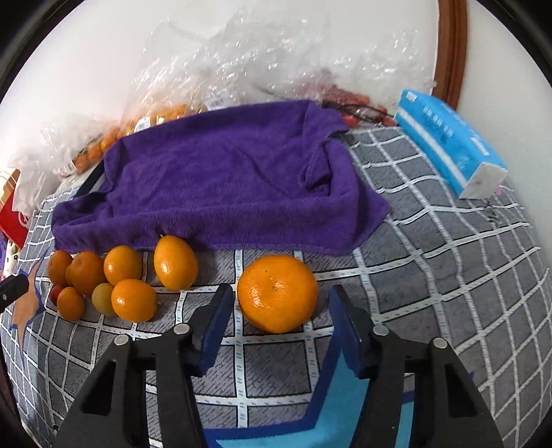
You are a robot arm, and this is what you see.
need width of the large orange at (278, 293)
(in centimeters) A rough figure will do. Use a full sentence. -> The breadth of the large orange at (278, 293) is about 4 cm.
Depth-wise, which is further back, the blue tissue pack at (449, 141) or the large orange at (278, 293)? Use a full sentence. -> For the blue tissue pack at (449, 141) versus the large orange at (278, 293), the deeper object is the blue tissue pack.
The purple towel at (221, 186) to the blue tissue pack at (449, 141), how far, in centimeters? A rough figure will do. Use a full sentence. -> The segment joining the purple towel at (221, 186) and the blue tissue pack at (449, 141) has a length of 24 cm.
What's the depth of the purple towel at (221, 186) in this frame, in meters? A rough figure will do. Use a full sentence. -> The estimated depth of the purple towel at (221, 186) from the camera is 0.19 m.
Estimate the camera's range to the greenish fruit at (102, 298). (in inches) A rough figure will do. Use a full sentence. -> Along the camera's viewing axis, the greenish fruit at (102, 298) is 4 in out.
